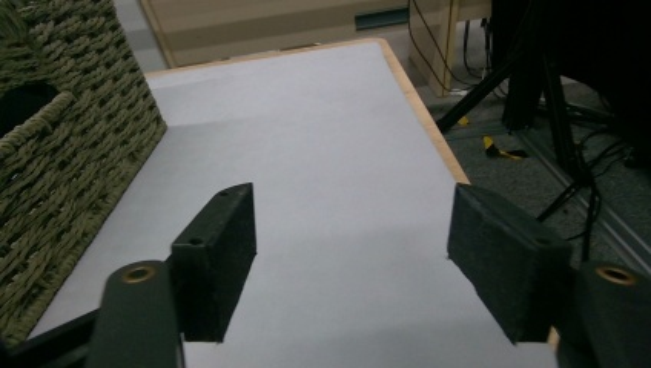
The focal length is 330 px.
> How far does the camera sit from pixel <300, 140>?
Approximately 0.251 metres.
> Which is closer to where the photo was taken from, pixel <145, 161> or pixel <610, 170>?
Pixel <145, 161>.
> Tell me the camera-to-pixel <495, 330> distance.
Approximately 0.124 metres.
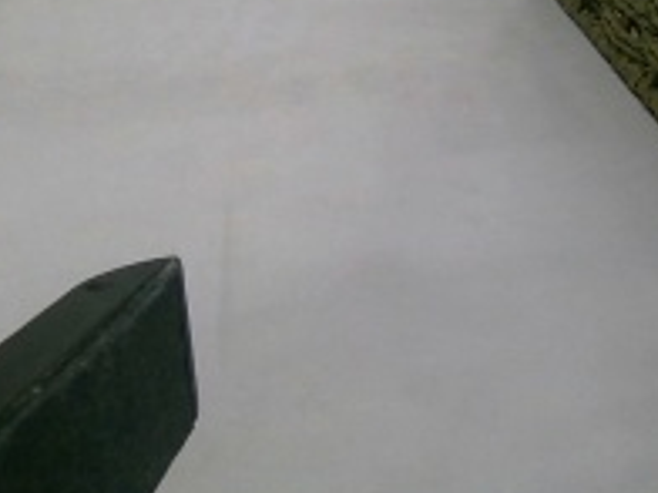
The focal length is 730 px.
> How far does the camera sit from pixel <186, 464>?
Approximately 0.145 metres.
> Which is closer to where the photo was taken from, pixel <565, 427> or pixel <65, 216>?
Pixel <565, 427>.
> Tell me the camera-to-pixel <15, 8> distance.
Approximately 0.282 metres.
